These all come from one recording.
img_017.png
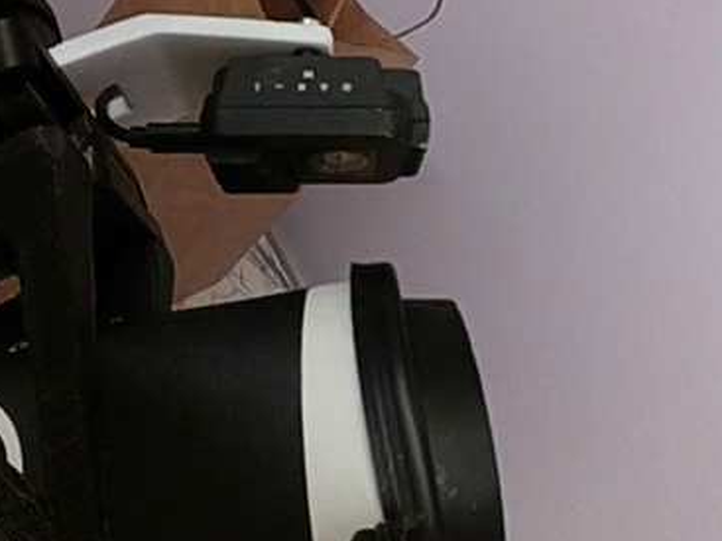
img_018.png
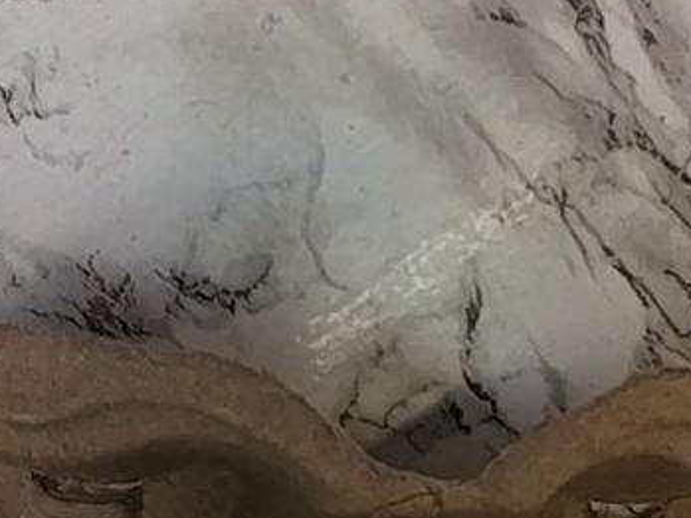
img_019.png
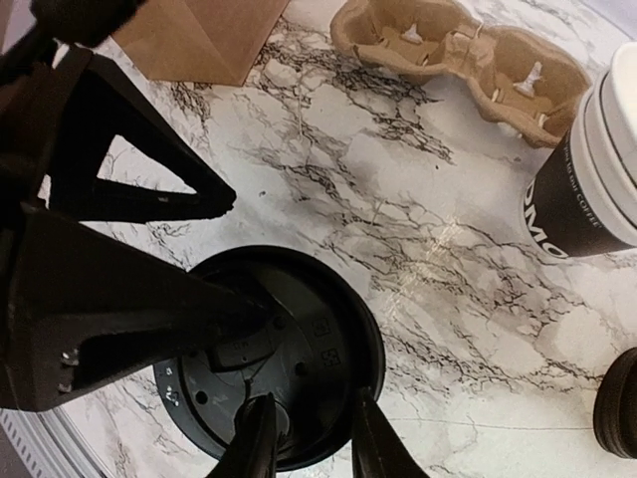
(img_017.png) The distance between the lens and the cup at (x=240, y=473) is 110 millimetres.
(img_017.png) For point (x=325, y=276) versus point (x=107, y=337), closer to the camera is point (x=107, y=337).
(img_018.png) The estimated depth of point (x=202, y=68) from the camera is 130 millimetres.
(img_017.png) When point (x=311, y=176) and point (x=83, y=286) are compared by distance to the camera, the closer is point (x=83, y=286).
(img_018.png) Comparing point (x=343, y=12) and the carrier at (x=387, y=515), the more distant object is point (x=343, y=12).
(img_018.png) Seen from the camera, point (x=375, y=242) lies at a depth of 131 millimetres.
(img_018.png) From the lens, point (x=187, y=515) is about 120 millimetres away.
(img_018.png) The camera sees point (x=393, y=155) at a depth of 133 millimetres.
